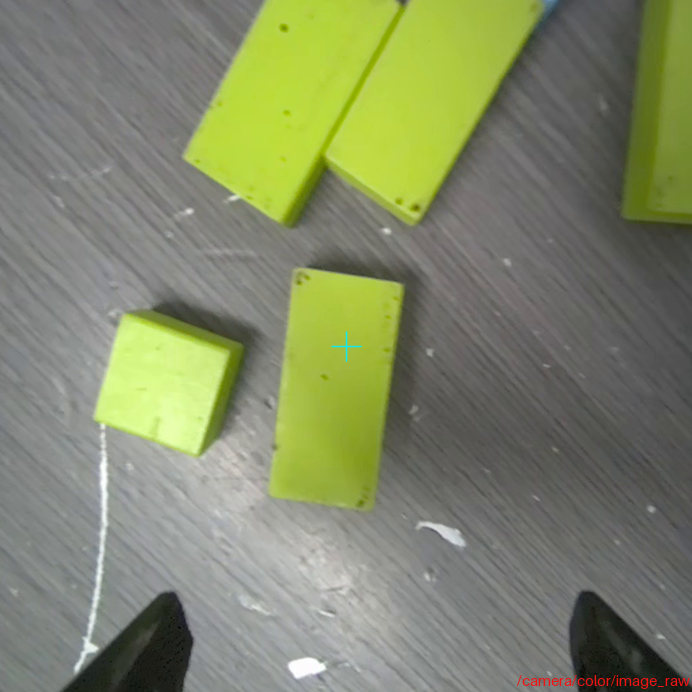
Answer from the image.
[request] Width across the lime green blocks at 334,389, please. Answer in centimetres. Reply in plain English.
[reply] About 2.9 cm across.
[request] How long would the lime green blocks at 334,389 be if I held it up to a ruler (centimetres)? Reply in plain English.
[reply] close to 5.8 cm
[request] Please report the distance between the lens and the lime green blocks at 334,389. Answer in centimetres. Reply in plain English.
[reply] 12.7 cm or so.
